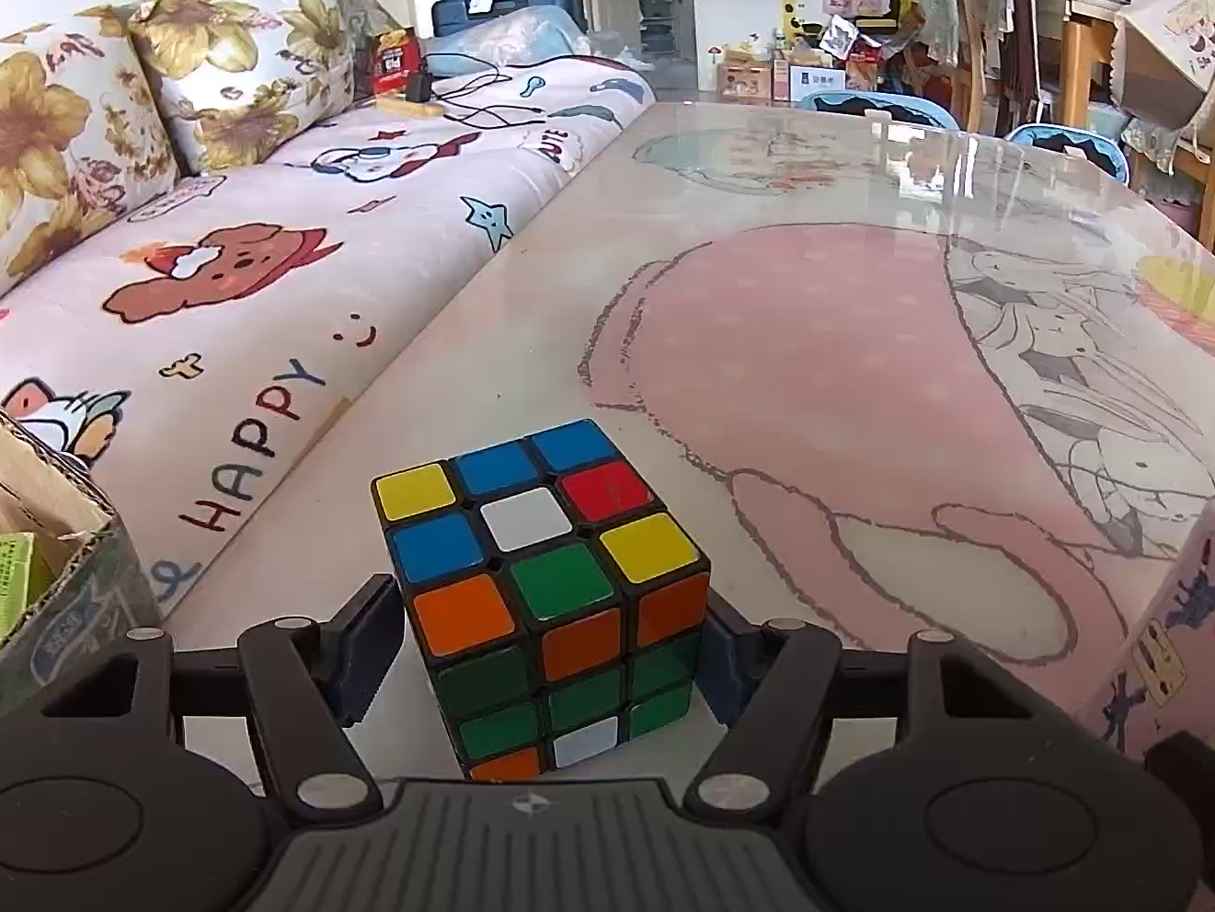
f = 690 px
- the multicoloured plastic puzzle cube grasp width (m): 0.05
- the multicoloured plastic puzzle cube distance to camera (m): 0.10
